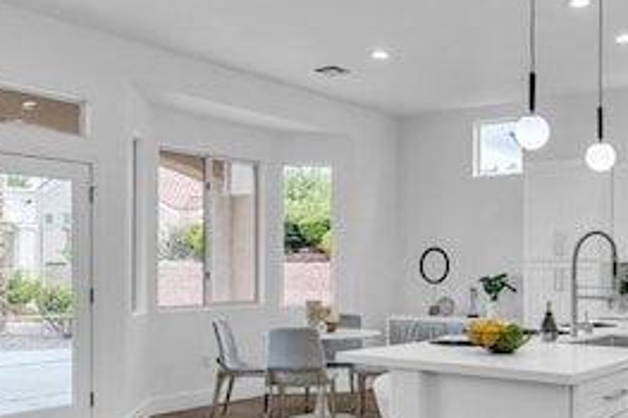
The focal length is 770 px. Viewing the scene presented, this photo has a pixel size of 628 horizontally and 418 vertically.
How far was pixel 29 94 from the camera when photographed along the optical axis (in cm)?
577

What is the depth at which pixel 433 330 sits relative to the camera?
703cm

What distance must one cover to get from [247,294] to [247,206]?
881 mm

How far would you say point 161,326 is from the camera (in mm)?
7131

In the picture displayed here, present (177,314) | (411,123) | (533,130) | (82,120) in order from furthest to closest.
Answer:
(411,123)
(177,314)
(82,120)
(533,130)

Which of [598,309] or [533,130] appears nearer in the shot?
[533,130]

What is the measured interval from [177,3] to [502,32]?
84.7 inches

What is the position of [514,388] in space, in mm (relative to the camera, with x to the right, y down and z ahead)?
(691, 619, 2543)

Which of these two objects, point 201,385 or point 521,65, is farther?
point 201,385

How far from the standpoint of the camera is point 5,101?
5.63m

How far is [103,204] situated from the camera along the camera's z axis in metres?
6.00

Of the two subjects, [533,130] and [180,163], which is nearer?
[533,130]

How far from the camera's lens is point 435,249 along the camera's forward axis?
8186 millimetres

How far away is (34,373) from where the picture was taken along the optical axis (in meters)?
5.55

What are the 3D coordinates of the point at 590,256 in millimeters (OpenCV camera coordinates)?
(2393, 395, 6347)

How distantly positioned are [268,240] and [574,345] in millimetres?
5020

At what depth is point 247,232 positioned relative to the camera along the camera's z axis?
7979 millimetres

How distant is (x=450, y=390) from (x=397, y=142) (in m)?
6.09

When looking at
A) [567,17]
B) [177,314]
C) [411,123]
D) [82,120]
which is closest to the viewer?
[567,17]

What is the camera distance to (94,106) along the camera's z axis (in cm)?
601

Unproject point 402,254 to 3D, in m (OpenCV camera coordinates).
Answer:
(0.99, 0.50, 8.51)

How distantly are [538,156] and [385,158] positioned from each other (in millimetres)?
1738

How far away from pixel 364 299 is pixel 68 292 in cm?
324
